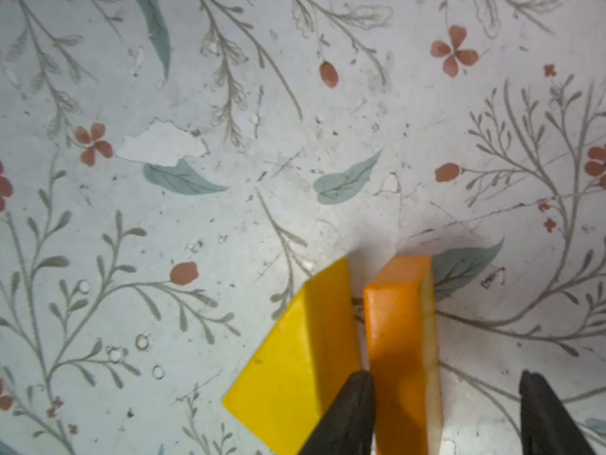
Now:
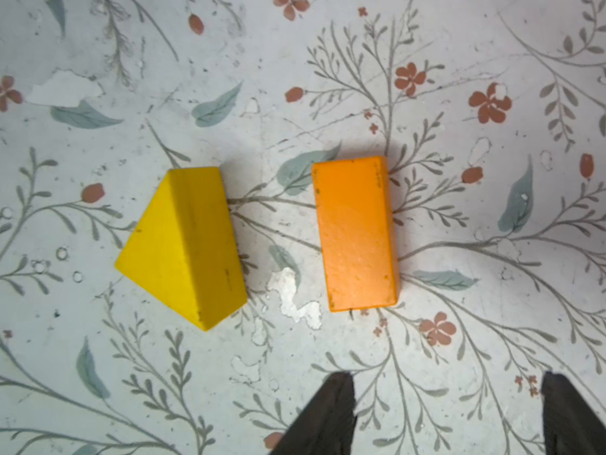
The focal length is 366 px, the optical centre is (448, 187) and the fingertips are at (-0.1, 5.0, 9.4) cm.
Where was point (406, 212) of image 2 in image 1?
[584, 340]
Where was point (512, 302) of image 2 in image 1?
out of view
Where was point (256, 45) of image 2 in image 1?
[403, 105]
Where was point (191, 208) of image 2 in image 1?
[323, 332]
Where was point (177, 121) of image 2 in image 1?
[294, 194]
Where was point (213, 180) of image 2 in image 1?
[341, 281]
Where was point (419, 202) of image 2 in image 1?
[604, 328]
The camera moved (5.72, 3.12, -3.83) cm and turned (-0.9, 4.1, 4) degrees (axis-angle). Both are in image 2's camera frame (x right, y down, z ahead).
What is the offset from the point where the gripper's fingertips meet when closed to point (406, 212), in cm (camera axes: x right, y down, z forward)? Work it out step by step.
Match in image 1: (584, 340)
Lens distortion: small
Without the rotation = (584, 340) rotated by (0.9, -4.1, -4) degrees = (564, 321)
Disparity in x = 564 - 406 = 158 px
Pixels from centre = 564 - 448 = 116 px
Depth = (focal length * move right - pixels from centre * move ahead) / disparity = (366 * 5.72 - 116 * (-3.83)) / 158 = (2093.52 - (-444.28)) / 158 = 2537.8 / 158 = 16.1 cm
Right of the camera = (x - centre x) * depth / focal length = (406 - 448) * 16.1 / 366 = -1.8 cm
Down from the camera = (y - centre y) * depth / focal length = (212 - 187) * 16.1 / 366 = 1.1 cm
Offset = (right, down, depth) - fingertips = (-1.8, 1.1, 16.1) - (-0.1, 5.0, 9.4) = (-1.7, -3.9, 6.7) cm
Would the fingertips close on that exact spot? no
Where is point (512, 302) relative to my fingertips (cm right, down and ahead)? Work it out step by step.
Match in image 1: out of view, so can't triangulate
Depth ≈ 16.3 cm
Right of the camera ≈ 2.8 cm
Down from the camera ≈ 4.8 cm
Offset = (right, down, depth) - fingertips = (2.8, 4.8, 16.3) - (-0.1, 5.0, 9.4) = (2.9, -0.2, 6.9) cm
Would the fingertips close on that exact spot? no
